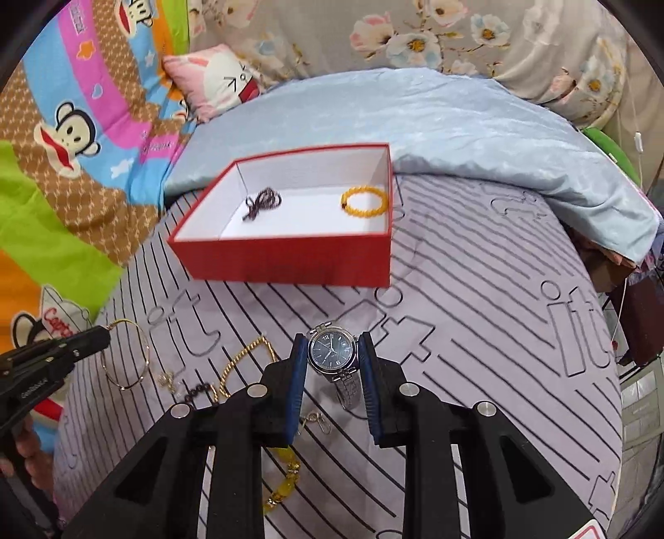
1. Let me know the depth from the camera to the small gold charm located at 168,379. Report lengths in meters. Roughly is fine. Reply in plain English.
The distance between the lens and the small gold charm located at 168,379 is 0.20 m.
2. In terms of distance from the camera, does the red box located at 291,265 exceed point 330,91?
no
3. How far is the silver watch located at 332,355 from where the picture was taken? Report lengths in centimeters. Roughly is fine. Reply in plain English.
The range from the camera to the silver watch located at 332,355 is 12 cm.
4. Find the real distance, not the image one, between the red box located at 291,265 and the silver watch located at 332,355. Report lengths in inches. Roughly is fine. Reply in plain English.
A straight line from the red box located at 291,265 to the silver watch located at 332,355 would be 5 in long.
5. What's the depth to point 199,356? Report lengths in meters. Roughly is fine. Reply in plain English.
From the lens, point 199,356 is about 0.22 m away.
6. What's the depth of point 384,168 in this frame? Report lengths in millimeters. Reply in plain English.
The z-distance from the camera to point 384,168 is 319 mm.
